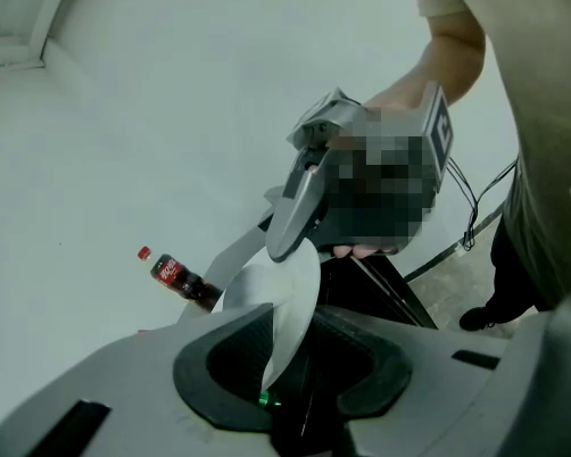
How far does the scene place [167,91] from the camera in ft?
1.467

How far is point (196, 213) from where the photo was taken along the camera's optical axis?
26.31 inches

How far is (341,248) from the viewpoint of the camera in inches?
5.35

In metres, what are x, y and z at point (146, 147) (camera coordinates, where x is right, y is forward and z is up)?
(-0.568, 0.545, 0.327)

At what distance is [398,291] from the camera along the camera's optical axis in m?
0.393

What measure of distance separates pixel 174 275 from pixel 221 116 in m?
0.525

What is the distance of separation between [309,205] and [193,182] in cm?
66.1

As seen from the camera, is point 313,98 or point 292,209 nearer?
point 292,209

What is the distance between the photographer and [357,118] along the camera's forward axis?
0.107 metres

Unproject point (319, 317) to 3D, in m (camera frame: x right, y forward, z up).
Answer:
(0.018, 0.085, -0.048)

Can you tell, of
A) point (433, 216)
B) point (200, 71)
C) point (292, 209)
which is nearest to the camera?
point (292, 209)

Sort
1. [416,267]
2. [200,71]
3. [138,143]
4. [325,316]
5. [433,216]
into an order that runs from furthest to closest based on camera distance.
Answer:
[416,267]
[433,216]
[138,143]
[200,71]
[325,316]

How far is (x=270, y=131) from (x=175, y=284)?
53.1 centimetres

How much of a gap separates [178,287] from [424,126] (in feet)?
1.407

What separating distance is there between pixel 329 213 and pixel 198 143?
0.632 m

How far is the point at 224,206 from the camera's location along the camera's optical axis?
26.97 inches

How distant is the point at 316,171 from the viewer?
129 millimetres

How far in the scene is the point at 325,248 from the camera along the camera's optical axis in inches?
5.68

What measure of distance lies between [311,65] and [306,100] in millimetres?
121

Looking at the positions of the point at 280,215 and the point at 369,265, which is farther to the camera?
the point at 369,265

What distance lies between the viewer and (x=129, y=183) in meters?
0.466

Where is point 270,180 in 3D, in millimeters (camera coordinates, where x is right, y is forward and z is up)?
(-58, 627, 181)

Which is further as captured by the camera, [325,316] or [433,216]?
[433,216]
